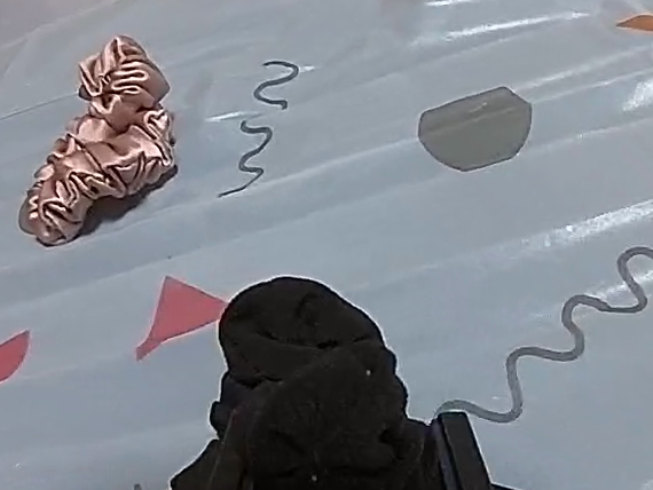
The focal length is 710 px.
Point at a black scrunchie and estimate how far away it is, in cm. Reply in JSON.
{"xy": [315, 400], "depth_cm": 10.5}
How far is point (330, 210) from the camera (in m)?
0.179
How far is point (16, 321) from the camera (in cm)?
18.4
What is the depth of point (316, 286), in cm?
12.8
